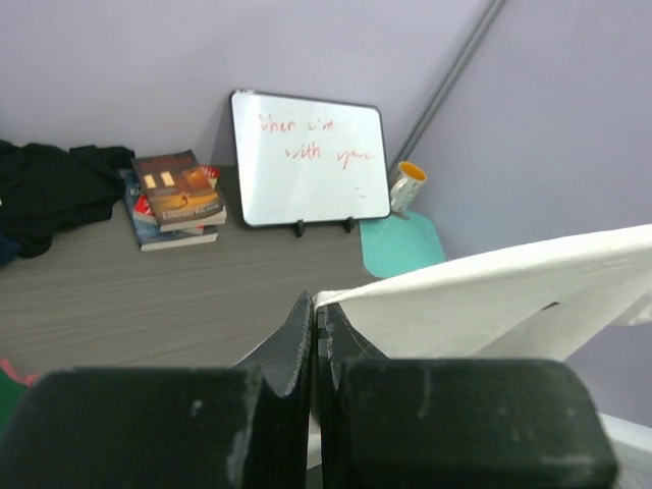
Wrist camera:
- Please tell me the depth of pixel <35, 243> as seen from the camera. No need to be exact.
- 622 mm.
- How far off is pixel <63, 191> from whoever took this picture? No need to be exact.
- 672 mm.
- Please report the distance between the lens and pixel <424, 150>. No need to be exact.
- 1185 mm.
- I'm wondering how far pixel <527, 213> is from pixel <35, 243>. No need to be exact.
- 993 mm.
